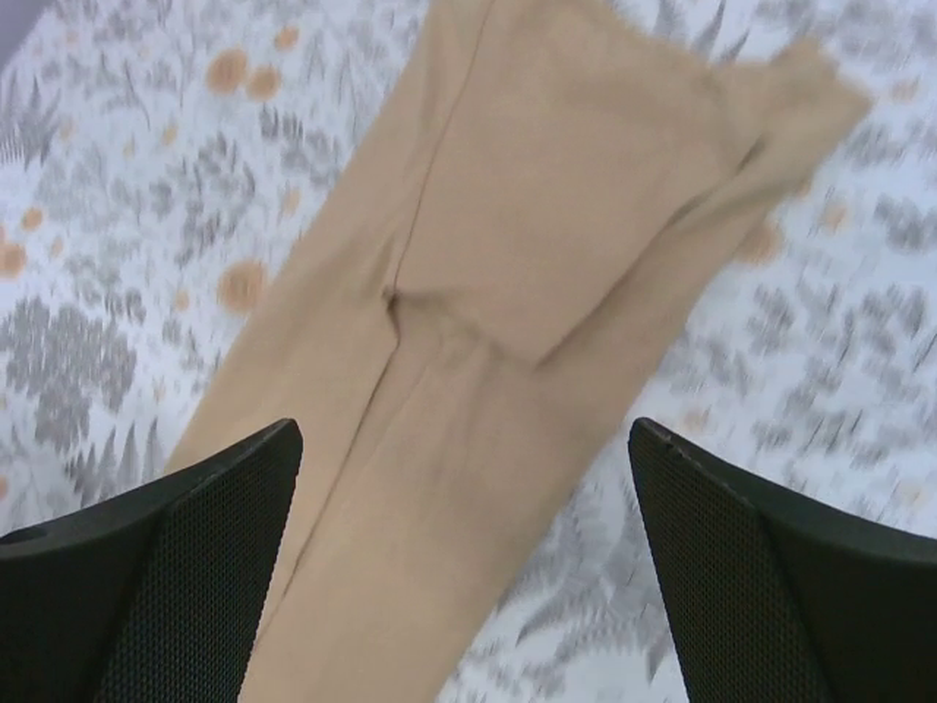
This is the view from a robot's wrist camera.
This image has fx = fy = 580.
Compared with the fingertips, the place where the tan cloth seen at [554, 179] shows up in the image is higher.
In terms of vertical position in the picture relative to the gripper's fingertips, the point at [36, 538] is further down.
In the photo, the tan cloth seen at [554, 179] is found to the right of the gripper.
